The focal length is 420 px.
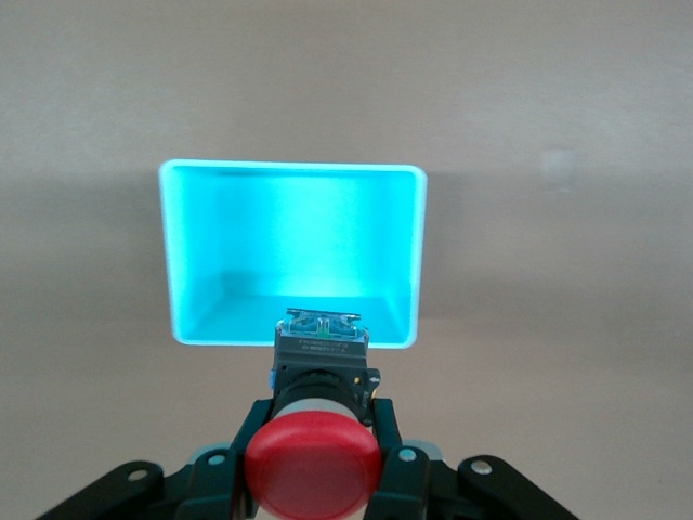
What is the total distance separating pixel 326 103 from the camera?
0.938 feet

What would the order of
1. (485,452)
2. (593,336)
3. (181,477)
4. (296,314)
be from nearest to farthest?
1. (181,477)
2. (296,314)
3. (593,336)
4. (485,452)

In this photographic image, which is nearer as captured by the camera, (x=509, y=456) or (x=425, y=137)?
(x=425, y=137)

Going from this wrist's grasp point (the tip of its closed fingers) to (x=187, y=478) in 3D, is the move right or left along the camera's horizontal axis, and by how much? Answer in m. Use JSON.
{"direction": "left", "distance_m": 0.034}

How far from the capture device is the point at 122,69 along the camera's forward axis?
0.28m

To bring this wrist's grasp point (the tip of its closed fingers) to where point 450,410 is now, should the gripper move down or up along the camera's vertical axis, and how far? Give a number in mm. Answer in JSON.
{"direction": "down", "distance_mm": 58}

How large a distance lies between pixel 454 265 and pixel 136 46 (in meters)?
0.27

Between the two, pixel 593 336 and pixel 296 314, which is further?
pixel 593 336

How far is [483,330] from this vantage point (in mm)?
329

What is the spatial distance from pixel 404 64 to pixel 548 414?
29.8 cm

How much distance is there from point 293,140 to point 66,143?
0.518 feet

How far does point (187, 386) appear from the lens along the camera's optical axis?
33.6cm

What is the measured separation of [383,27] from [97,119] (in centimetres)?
20.3

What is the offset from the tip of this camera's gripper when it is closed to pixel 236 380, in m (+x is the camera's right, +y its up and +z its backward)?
(-0.081, -0.031, -0.172)

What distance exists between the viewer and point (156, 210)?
0.991ft

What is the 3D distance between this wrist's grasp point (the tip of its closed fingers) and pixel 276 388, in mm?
30

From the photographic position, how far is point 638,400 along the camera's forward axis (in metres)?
0.35

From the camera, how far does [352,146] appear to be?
29.3cm

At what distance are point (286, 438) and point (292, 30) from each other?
25.8 centimetres

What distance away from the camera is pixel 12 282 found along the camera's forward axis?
1.023 feet

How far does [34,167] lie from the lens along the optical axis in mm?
292

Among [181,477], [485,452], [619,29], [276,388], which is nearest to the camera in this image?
[181,477]

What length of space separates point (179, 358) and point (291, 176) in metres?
0.17

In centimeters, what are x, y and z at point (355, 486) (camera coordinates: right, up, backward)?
(0.2, -6.2, -11.6)

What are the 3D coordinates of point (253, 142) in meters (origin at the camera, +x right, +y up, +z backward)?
(-0.067, 0.085, -0.291)

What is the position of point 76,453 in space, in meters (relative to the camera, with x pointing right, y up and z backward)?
(-0.230, -0.158, -0.349)
